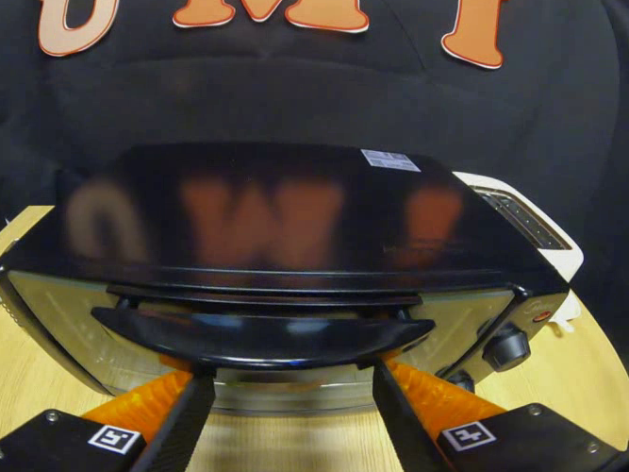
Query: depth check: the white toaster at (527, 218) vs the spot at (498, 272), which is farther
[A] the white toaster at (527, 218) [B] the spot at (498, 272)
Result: [A]
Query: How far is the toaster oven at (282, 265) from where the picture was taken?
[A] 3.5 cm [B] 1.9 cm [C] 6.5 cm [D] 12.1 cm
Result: [D]
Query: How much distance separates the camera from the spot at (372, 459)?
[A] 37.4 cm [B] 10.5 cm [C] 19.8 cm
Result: [C]
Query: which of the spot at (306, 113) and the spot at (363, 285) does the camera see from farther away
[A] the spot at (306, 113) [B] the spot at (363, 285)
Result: [A]
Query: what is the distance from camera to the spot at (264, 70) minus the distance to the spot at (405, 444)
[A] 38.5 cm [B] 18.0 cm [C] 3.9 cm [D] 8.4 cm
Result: [A]
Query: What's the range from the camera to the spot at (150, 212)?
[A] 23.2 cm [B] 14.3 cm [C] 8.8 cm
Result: [B]
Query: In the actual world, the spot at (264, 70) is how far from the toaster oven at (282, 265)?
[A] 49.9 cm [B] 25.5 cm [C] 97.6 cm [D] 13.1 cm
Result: [A]
